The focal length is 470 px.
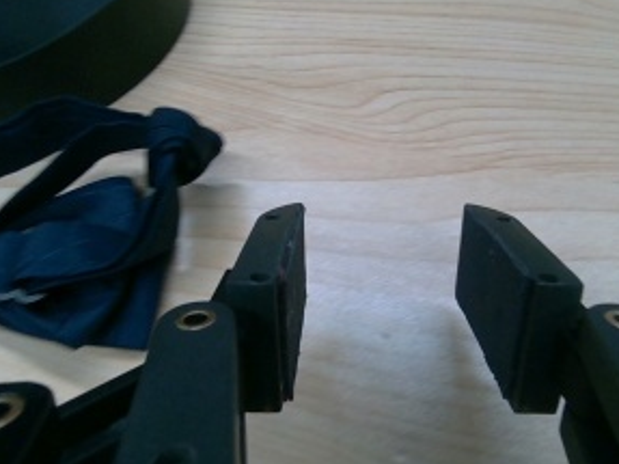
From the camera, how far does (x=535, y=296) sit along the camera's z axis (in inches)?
2.68

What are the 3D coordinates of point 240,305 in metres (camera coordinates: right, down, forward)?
(-0.010, 0.011, 0.073)

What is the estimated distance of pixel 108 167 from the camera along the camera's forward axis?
162mm

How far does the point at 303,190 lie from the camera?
0.477 feet

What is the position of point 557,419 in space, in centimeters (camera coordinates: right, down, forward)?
(5.6, 4.2, 10.2)

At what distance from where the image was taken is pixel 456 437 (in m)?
0.104

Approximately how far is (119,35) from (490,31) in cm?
13.5

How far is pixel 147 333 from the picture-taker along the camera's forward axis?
0.123 meters

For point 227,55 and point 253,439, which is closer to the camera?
point 253,439

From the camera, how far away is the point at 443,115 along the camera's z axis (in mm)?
154

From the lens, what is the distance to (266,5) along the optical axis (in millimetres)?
201

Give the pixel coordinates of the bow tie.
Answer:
(50, 240)

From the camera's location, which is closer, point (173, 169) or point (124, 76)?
point (173, 169)

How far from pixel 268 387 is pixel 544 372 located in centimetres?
4.4

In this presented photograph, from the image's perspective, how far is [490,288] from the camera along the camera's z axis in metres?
0.082

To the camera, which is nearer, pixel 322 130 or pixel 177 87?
pixel 322 130

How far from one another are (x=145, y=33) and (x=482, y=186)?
133 mm

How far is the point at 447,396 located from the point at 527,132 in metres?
0.088
